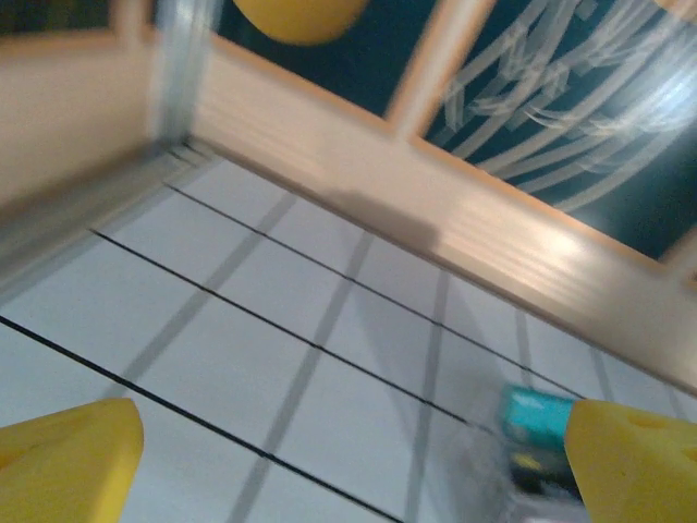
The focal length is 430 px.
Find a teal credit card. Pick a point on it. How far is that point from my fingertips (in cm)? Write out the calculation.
Where the fingertips would meet: pixel (352, 420), depth ~ 9.4 cm
Teal credit card: pixel (534, 416), depth ~ 28.8 cm
Forward = object depth - fingertip depth = 28.8 - 9.4 = 19.4 cm
Right of the fingertips ~ 12.5 cm
Down from the fingertips ~ 6.9 cm
Straight-line distance = sqrt(forward**2 + right**2 + down**2) = sqrt(19.4**2 + 12.5**2 + 6.9**2) = 24.1 cm
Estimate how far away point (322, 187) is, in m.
0.538
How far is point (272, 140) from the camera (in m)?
0.523
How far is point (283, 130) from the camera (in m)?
0.514
